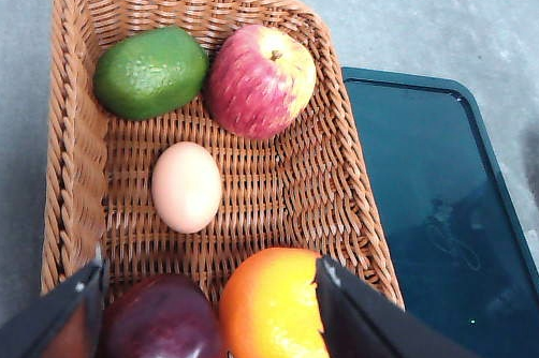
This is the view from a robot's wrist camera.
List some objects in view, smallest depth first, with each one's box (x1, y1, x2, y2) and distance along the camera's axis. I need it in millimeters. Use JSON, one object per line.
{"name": "egg", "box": [151, 141, 222, 234], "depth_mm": 292}
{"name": "green avocado", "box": [93, 26, 208, 120], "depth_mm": 300}
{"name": "red apple", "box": [206, 25, 316, 139], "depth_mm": 307}

